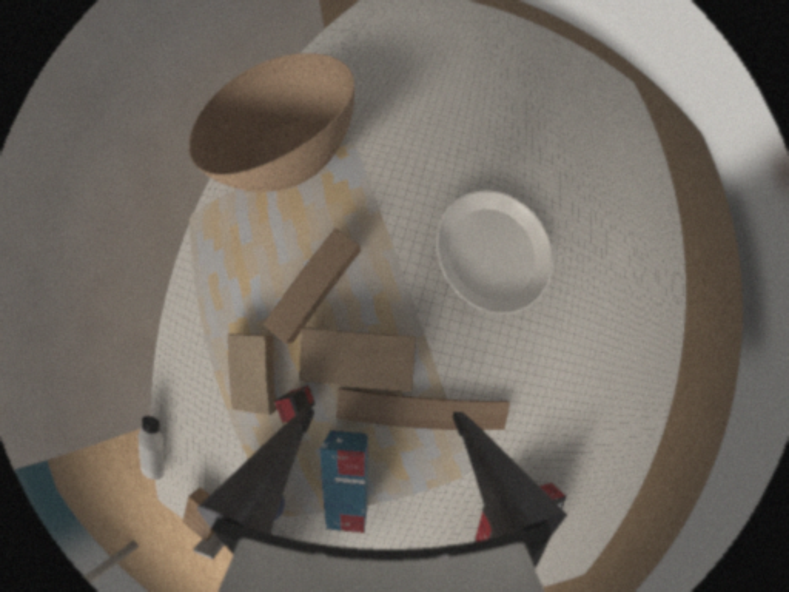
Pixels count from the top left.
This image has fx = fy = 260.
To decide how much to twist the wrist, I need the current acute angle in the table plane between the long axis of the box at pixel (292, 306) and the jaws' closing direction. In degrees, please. 55 deg
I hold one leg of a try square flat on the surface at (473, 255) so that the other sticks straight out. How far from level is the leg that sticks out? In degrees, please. 90 deg
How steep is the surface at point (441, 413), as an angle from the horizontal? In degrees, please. 0 deg
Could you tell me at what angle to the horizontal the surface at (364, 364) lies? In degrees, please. 0 deg
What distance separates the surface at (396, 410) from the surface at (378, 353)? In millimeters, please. 67 millimetres
